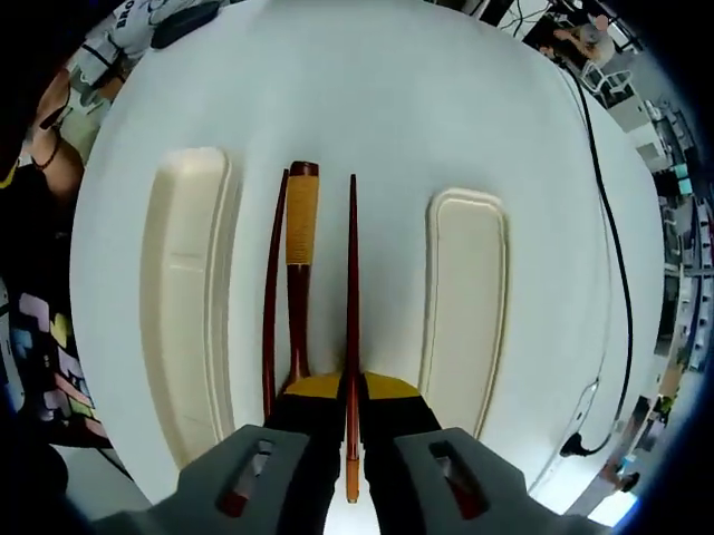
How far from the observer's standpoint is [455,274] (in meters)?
0.12

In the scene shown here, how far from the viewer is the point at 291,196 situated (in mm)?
115

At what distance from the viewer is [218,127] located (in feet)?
0.39

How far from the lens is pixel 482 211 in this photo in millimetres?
125

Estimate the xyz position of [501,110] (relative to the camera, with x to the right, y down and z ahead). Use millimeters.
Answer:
(119, -125, 130)

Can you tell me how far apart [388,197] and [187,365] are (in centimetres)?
16.1

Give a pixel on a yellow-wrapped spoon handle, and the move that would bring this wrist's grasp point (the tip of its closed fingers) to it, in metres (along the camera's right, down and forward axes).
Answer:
[300, 258], offset (-0.037, -0.059, -0.014)

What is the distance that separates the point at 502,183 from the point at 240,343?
0.19 m

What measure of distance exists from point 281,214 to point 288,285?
0.04 m

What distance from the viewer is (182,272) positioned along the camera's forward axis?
0.11 meters

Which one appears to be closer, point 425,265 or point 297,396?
point 297,396

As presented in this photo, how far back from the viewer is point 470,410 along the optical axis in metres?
0.12

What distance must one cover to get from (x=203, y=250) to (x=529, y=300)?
21.0 centimetres

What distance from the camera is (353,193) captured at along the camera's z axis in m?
0.12

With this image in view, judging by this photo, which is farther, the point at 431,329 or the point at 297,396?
the point at 431,329

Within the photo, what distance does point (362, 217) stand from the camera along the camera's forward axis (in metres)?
0.12

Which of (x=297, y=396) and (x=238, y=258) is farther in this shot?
(x=238, y=258)

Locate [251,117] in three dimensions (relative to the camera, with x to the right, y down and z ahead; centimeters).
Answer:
(-6.6, -9.6, 11.9)
